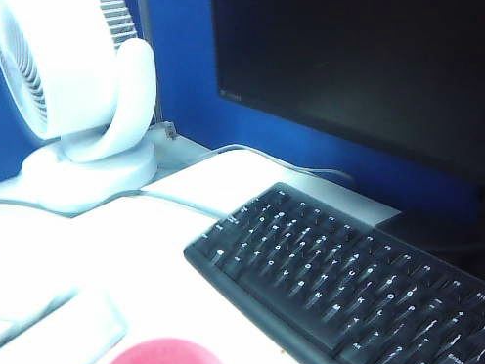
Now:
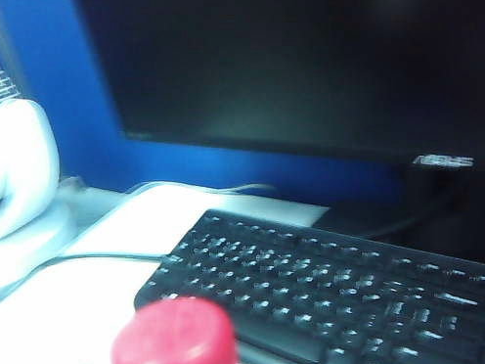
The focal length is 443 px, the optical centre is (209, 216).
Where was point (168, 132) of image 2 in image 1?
[257, 99]
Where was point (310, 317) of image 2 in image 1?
[339, 308]
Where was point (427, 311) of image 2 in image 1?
[458, 336]
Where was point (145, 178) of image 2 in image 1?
[233, 140]
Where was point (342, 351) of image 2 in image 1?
[359, 347]
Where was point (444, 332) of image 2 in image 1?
[468, 360]
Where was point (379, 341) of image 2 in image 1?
[399, 348]
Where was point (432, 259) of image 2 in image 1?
out of view
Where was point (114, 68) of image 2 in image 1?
[222, 27]
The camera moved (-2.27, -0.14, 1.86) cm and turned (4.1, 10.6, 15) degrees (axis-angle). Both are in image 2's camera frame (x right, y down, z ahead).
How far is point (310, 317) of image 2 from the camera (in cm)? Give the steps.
In image 1: (339, 308)
Lens distortion: small
With the camera's turn undone = (339, 308) rotated by (-4.1, -10.6, -15) degrees = (278, 311)
Parallax in x = 278 - 310 = -32 px
Pixels from centre = 278 - 209 = 69 px
Depth = (focal length · move right - pixels from centre · move ahead) / parallax = (443 · (-2.27) - 69 · 1.86) / (-32) = (-1005.61 - 128.34) / (-32) = -1133.95 / (-32) = 35.4 cm
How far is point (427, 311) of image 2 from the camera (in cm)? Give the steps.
In image 1: (458, 336)
Lens distortion: small
With the camera's turn undone = (458, 336) rotated by (-4.1, -10.6, -15) degrees = (387, 304)
Parallax in x = 387 - 427 = -40 px
Pixels from centre = 387 - 209 = 178 px
Depth = (focal length · move right - pixels from centre · move ahead) / parallax = (443 · (-2.27) - 178 · 1.86) / (-40) = (-1005.61 - 331.08) / (-40) = -1336.69 / (-40) = 33.4 cm
